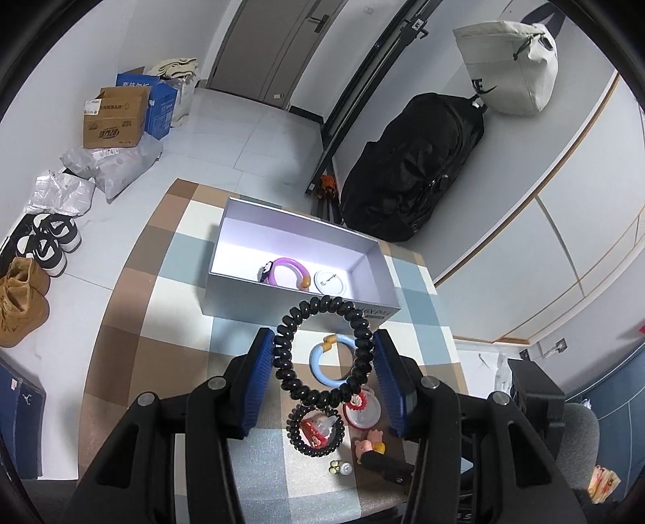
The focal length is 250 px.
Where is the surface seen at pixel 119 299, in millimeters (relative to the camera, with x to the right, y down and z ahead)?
(-178, 21, 165)

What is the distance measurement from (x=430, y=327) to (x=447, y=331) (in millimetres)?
41

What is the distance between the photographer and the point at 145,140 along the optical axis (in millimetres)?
736

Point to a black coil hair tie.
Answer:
(282, 355)

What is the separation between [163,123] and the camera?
0.878 metres

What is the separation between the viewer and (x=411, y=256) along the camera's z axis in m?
0.432

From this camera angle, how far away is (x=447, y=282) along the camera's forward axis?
0.550m

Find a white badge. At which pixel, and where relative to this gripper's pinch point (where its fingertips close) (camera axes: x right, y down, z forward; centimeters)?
(331, 282), offset (1.2, -2.5, 16.8)

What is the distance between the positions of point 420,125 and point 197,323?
1.838ft

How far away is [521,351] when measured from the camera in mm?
1239

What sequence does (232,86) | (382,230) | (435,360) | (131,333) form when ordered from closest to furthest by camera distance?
(131,333), (435,360), (382,230), (232,86)

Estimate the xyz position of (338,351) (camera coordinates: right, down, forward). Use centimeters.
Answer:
(1.7, 7.9, 24.7)

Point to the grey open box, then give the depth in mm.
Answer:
(226, 298), 186 mm

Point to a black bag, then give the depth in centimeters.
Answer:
(407, 169), 47.9 centimeters

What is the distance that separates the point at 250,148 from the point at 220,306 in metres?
1.341

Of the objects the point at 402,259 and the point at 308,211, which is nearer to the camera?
the point at 402,259

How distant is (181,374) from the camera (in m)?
0.162

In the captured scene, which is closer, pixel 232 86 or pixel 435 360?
pixel 435 360

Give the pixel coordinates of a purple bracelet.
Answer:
(288, 264)

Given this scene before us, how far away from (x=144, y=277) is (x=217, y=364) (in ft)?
0.351

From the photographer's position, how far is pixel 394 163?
0.500m

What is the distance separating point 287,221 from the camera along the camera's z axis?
252 mm
